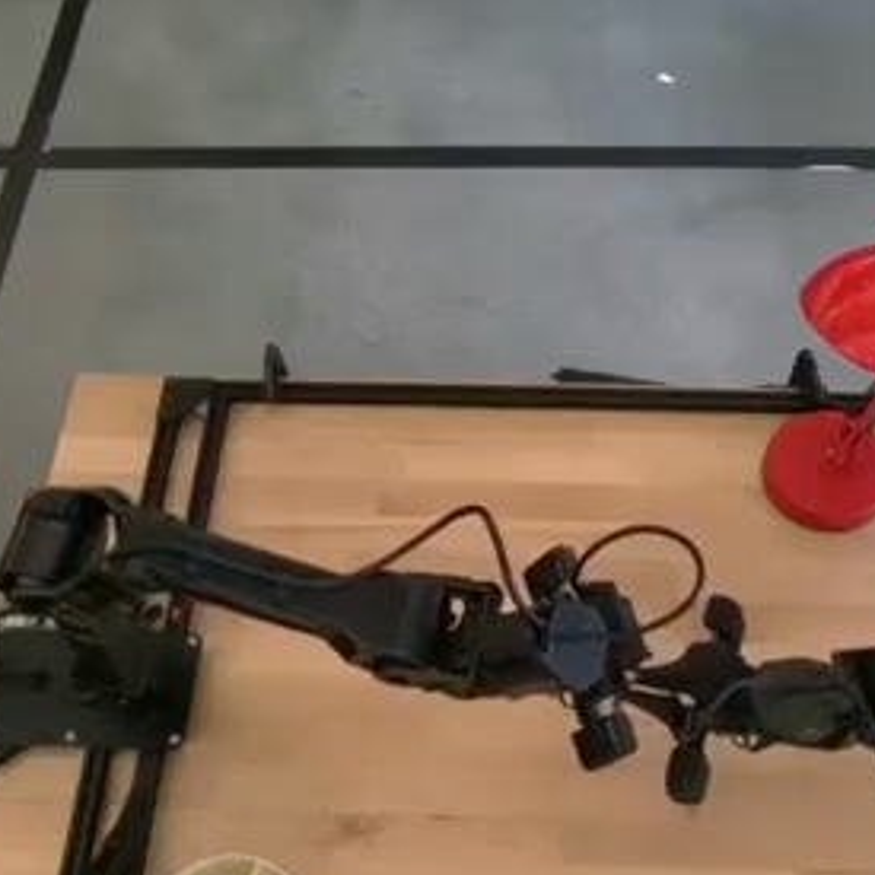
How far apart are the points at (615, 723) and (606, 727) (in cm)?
0.8
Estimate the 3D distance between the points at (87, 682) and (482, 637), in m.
0.417
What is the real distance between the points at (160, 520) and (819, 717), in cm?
49.9
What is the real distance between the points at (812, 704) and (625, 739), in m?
0.148
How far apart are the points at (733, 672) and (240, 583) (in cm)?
41.2
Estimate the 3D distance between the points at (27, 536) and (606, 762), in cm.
44.6
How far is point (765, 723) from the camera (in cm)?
87.2
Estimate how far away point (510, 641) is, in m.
0.694
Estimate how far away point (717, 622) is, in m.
0.921
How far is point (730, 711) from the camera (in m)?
0.844
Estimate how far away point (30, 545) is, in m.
0.681
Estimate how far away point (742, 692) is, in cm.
87.0
